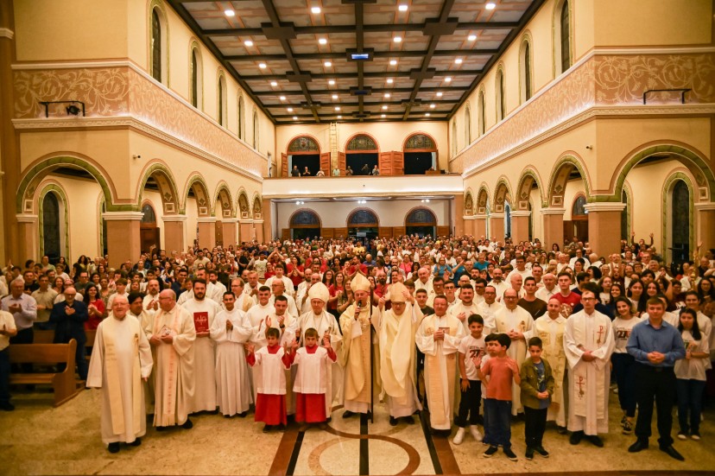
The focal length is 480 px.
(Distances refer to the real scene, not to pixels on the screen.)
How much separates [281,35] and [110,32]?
6654 millimetres

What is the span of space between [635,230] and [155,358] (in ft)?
58.0

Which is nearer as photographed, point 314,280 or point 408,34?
point 314,280

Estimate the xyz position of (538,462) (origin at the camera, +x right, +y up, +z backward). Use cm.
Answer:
(191, -238, -504)

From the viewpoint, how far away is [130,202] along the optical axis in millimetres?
11766

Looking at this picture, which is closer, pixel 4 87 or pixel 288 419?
pixel 288 419

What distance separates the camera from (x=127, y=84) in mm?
11742

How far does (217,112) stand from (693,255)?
54.1 ft

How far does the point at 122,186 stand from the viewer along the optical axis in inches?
463

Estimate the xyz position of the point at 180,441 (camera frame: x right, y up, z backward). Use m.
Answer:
(-2.12, -2.42, -5.69)

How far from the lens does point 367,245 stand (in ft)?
79.6

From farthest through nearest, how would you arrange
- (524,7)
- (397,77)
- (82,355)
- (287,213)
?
(287,213) → (397,77) → (524,7) → (82,355)

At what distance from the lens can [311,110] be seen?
27500 mm

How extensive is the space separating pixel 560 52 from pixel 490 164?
6738mm

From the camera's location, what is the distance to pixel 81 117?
38.4 feet

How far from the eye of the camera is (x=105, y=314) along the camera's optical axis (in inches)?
325

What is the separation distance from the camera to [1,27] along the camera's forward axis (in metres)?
11.7

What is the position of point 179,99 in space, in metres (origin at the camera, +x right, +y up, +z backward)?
(-5.51, 4.27, -14.72)

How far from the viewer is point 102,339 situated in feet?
18.1

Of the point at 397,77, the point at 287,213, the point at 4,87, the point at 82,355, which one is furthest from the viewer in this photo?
the point at 287,213

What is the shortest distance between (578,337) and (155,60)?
1340 centimetres

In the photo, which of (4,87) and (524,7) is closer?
(4,87)

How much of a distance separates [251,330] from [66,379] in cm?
305
